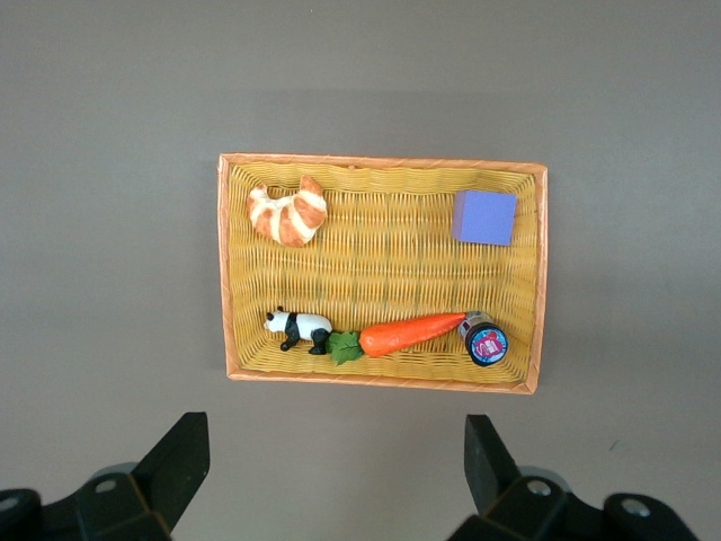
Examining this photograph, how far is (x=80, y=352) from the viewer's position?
0.629 m

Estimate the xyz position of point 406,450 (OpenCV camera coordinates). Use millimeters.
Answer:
(61, 253, 630)

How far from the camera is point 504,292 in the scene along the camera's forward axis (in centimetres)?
58.0

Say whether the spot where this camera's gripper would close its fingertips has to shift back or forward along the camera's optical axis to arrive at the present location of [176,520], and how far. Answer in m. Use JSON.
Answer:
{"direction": "back", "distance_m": 0.039}

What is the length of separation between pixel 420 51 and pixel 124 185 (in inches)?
17.19

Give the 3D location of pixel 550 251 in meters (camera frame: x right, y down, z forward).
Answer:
(0.251, -0.032, 0.586)

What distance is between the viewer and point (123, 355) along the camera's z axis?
2.058 feet

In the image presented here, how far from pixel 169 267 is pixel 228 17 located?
13.45 inches

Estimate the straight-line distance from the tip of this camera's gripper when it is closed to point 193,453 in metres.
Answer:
0.052

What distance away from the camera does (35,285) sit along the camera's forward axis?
0.618 meters

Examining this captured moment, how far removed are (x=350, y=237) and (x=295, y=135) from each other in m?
0.153

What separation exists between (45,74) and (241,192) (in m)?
0.317

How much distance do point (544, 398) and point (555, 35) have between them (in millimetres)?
483

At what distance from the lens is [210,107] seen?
0.579 metres

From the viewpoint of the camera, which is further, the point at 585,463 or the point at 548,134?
the point at 585,463

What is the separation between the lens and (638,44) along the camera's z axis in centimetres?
54.9

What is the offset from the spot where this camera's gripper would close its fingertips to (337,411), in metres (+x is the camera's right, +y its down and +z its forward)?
(-0.028, 0.134, 0.462)

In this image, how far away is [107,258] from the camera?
2.002 ft

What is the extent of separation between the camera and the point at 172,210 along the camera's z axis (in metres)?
0.598

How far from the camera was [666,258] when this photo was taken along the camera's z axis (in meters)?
0.582

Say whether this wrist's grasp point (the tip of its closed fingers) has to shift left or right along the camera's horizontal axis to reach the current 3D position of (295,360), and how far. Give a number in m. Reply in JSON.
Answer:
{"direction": "left", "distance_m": 0.081}

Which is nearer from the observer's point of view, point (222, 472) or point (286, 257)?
point (286, 257)

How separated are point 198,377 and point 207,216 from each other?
0.754 ft

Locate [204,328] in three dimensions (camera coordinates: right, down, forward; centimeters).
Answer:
(-22.6, 7.5, 61.8)

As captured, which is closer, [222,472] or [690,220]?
[690,220]
